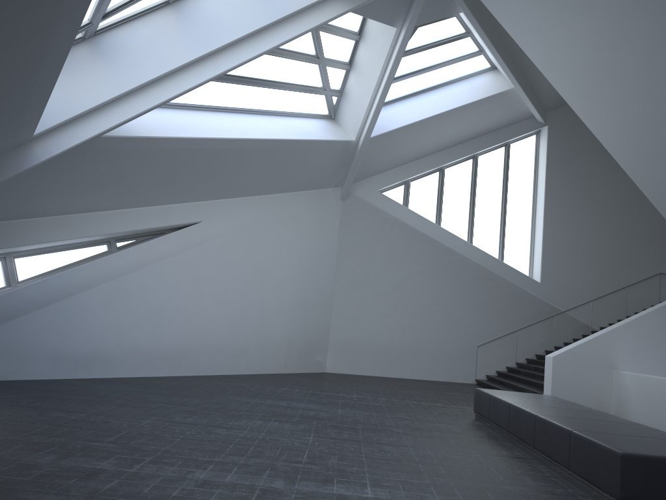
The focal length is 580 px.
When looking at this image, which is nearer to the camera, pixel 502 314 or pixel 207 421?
pixel 207 421

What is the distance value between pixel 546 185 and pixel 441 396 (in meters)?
10.5

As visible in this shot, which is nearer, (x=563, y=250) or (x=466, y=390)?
(x=466, y=390)

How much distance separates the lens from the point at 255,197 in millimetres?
15585

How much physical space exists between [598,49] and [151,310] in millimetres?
10423

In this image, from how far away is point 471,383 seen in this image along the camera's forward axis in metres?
19.5

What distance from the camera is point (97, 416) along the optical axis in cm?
751

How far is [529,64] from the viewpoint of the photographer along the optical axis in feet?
60.1

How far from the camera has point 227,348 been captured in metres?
14.5

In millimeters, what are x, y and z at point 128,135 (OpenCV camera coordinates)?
(-3830, -2137, 10799)

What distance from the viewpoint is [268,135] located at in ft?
46.5

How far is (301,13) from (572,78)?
6117mm

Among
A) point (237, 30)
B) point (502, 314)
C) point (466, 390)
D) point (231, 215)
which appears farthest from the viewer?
point (502, 314)

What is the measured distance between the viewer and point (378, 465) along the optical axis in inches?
250

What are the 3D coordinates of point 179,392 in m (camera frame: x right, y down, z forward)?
(-2.80, 2.60, 10.56)

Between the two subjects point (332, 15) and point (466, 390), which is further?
point (466, 390)

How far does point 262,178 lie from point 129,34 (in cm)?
591

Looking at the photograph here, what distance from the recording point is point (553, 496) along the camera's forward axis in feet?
18.8

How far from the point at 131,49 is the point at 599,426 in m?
9.10

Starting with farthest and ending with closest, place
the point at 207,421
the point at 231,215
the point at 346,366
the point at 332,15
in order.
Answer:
the point at 346,366, the point at 231,215, the point at 332,15, the point at 207,421

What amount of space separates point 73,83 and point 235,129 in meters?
4.48

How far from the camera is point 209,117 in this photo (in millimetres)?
13117

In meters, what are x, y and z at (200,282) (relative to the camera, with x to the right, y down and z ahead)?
(-3.15, 0.77, 13.72)
